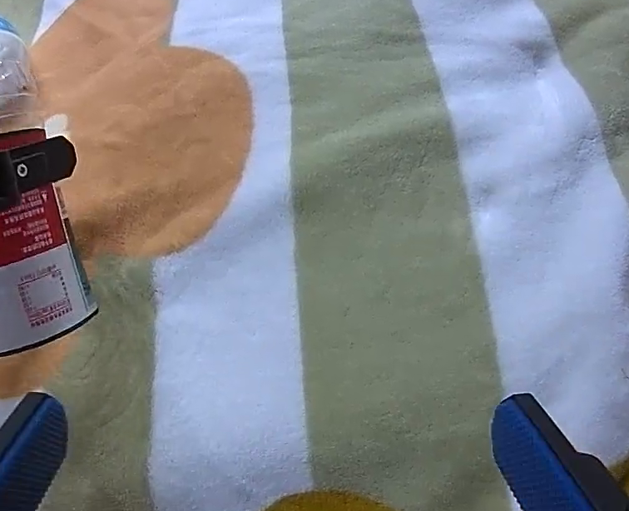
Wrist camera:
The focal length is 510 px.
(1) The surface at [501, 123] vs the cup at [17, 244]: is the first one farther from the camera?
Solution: Yes
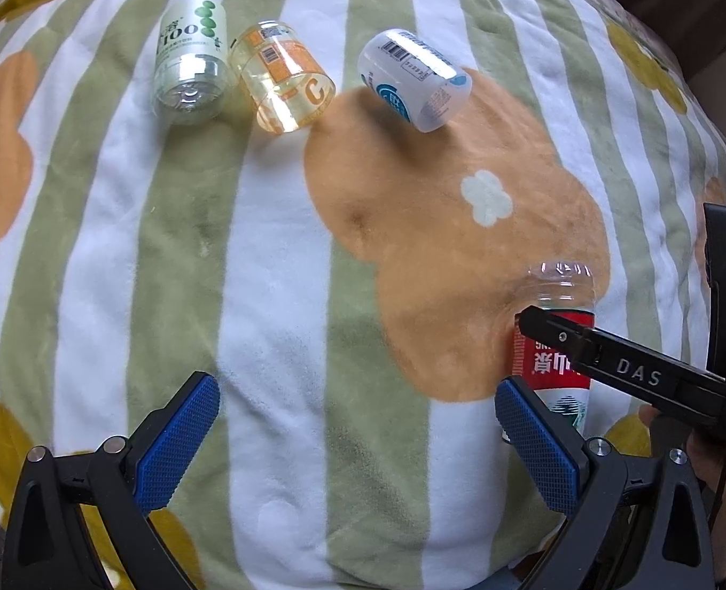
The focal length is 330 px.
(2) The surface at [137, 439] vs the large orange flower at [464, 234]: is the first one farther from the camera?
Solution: No
